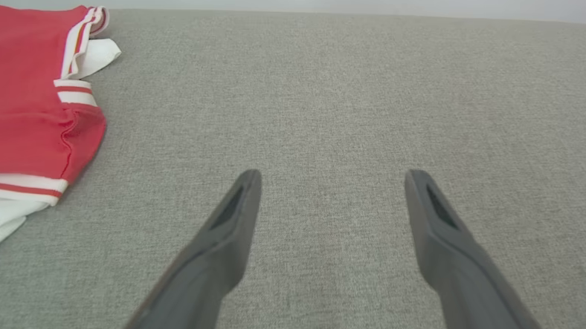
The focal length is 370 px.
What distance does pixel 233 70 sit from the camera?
0.304 meters

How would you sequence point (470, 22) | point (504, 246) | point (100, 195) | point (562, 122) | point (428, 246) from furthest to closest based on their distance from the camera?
1. point (470, 22)
2. point (562, 122)
3. point (100, 195)
4. point (504, 246)
5. point (428, 246)

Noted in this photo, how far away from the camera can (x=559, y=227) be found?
210mm

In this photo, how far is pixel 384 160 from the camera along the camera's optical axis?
23.9 cm

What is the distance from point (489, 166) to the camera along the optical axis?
23.6cm

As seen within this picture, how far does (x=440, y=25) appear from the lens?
38.6cm

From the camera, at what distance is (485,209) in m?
0.217

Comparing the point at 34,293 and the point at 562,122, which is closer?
the point at 34,293

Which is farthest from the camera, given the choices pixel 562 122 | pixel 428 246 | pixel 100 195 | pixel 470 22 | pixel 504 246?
pixel 470 22

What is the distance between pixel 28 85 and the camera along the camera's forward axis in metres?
0.262

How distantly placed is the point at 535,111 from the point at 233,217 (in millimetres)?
286

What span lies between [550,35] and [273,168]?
38.0 centimetres

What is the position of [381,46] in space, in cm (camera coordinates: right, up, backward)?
(8.6, 11.4, -34.0)

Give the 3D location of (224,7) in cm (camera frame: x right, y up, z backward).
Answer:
(-10.3, 23.8, -55.1)

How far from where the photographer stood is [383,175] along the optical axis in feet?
0.756

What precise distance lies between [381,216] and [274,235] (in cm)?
6.3

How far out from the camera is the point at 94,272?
19.8 centimetres

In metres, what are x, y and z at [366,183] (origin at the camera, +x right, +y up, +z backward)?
(0.047, -0.012, -0.228)

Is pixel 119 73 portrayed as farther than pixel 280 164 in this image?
Yes

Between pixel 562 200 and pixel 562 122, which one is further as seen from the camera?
pixel 562 122

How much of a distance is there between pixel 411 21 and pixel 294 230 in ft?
0.991

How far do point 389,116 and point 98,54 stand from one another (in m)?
0.239

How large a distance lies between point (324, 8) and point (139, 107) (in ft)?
1.253
